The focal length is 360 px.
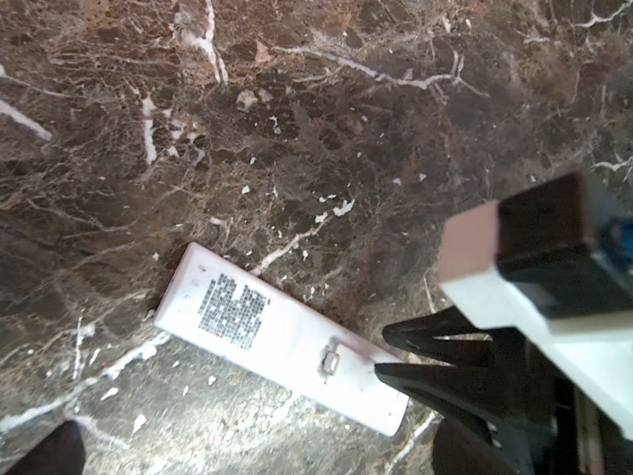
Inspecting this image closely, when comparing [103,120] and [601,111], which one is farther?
[601,111]

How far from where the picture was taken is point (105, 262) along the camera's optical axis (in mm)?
186

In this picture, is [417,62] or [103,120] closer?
[103,120]

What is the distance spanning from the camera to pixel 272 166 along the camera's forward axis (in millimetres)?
248

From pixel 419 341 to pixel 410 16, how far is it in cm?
26.3

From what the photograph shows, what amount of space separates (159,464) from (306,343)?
0.11m

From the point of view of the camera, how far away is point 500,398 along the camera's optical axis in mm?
172

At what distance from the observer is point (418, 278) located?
310 mm

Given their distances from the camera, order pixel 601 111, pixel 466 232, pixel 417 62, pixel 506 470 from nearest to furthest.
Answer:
pixel 506 470, pixel 466 232, pixel 417 62, pixel 601 111

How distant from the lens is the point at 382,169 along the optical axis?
0.30m

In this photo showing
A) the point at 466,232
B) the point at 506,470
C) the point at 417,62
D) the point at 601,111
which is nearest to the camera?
the point at 506,470

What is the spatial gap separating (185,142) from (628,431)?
0.790 ft

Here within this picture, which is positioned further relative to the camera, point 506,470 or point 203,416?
point 203,416

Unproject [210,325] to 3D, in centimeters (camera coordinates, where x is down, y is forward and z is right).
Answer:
(4.7, 19.7, -6.2)

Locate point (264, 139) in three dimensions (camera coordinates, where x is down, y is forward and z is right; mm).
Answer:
(-64, 246, -38)

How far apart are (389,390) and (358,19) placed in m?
0.27

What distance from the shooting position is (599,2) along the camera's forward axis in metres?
0.51

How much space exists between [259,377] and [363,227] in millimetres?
129

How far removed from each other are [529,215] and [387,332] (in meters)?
0.13

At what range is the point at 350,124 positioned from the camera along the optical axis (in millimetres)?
287

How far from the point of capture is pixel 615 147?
49.4 cm

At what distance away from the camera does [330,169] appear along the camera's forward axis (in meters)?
0.27

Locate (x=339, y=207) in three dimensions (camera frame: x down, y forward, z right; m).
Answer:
(-0.021, 0.275, 0.015)
